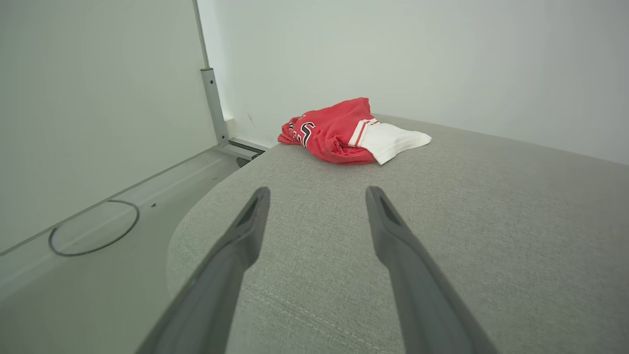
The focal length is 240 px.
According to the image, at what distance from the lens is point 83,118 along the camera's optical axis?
58.3 centimetres

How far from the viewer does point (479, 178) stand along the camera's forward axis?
0.315 meters

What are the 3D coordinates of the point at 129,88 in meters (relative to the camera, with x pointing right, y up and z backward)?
(-0.528, 0.283, -0.652)

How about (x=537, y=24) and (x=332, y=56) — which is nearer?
(x=537, y=24)

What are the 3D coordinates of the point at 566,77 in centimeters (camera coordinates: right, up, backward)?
(56.7, 25.0, -49.7)

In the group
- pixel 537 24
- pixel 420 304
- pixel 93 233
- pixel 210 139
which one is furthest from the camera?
pixel 210 139

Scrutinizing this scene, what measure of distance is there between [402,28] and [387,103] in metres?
0.192

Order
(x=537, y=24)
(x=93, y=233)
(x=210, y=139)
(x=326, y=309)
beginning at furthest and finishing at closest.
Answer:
(x=210, y=139), (x=93, y=233), (x=537, y=24), (x=326, y=309)

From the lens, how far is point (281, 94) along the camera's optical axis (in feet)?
2.791

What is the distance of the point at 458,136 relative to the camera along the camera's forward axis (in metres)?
0.432

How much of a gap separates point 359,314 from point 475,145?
36.1cm

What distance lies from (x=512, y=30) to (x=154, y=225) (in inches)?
43.74

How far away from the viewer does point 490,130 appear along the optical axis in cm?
61.2

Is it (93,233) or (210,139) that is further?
(210,139)

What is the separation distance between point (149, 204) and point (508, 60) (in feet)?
3.812

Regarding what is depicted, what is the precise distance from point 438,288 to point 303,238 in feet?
0.665

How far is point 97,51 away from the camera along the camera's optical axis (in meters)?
0.562

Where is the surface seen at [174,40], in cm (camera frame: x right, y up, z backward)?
(-43.7, 46.1, -71.6)

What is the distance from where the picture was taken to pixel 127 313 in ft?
1.697

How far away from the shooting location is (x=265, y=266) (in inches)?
9.42

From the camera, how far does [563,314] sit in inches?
7.19

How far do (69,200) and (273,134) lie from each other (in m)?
0.656

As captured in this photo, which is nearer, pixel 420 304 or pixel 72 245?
pixel 420 304
